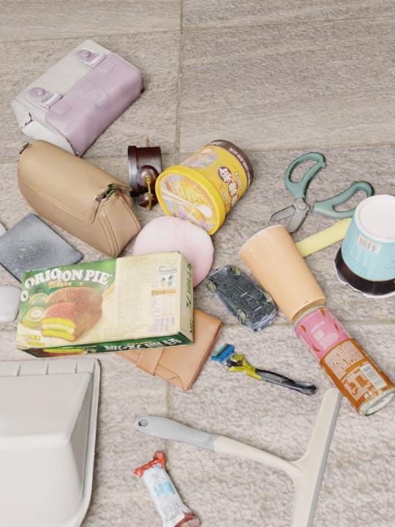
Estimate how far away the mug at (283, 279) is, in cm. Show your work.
Opposite edges: (256, 233), (303, 312)
Real size parallel to the image plane: about 12.8 cm
Apparent size = sqrt((303 - 256)^2 + (312 - 233)^2) = 92 px
Focal length: about 670 px
Depth = focal length * real size / apparent size = 670 * 12.8 / 92 = 93.2 cm
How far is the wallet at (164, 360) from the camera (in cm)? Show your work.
Opposite edges: (118, 352), (187, 390)
Real size parallel to the image plane: about 10.7 cm
Apparent size = sqrt((187 - 118)^2 + (390 - 352)^2) = 79 px
Depth = focal length * real size / apparent size = 670 * 10.7 / 79 = 90.7 cm
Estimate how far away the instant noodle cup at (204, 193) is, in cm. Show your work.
Opposite edges: (230, 142), (177, 217)
Real size parallel to the image plane: about 14.1 cm
Apparent size = sqrt((230 - 177)^2 + (217 - 142)^2) = 92 px
Depth = focal length * real size / apparent size = 670 * 14.1 / 92 = 102.7 cm
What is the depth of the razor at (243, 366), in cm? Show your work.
Opposite edges: (218, 350), (311, 395)
Real size parallel to the image plane: about 13.6 cm
Apparent size = sqrt((311 - 218)^2 + (395 - 350)^2) = 103 px
Depth = focal length * real size / apparent size = 670 * 13.6 / 103 = 88.5 cm
